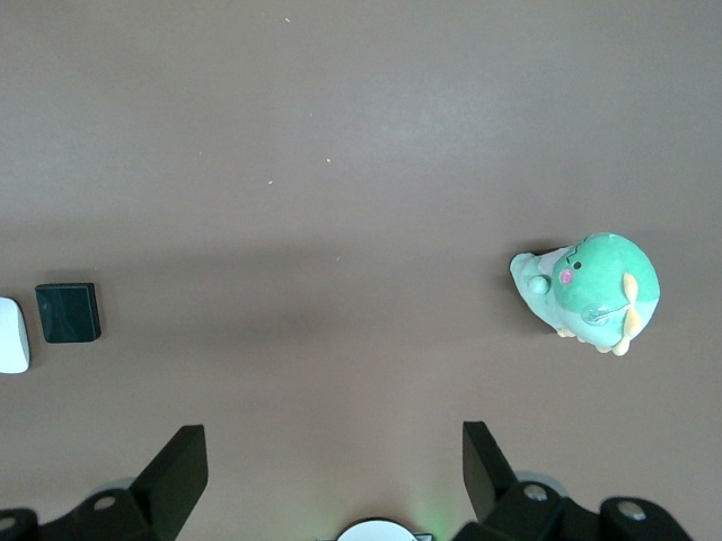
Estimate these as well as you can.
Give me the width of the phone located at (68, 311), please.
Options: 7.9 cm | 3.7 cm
7.9 cm

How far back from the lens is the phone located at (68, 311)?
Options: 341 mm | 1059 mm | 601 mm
601 mm

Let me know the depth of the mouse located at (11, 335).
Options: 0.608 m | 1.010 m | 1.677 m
0.608 m

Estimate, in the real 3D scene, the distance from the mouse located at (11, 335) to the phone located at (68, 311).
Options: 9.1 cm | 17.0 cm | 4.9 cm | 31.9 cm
9.1 cm

